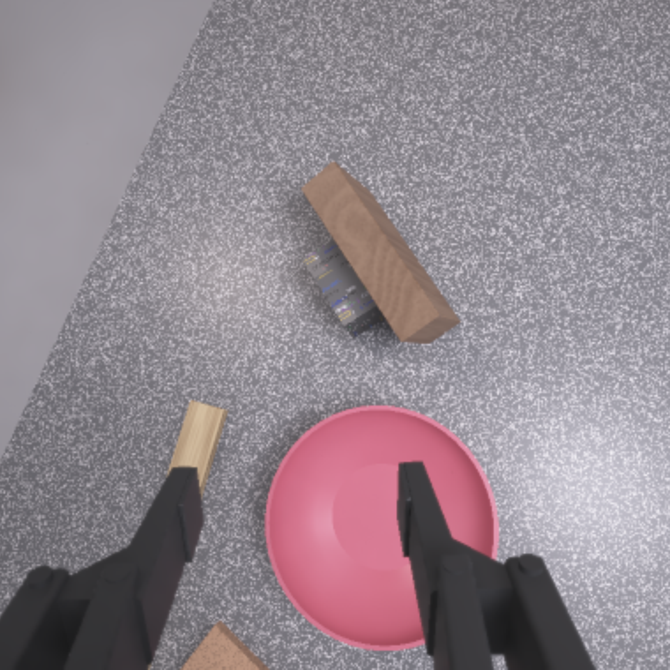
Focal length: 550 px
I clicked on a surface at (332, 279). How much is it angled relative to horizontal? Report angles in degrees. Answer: 0
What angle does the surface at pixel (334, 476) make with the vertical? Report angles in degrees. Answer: 66
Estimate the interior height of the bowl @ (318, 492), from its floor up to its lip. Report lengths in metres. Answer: 0.037
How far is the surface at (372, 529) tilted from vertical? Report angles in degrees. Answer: 90
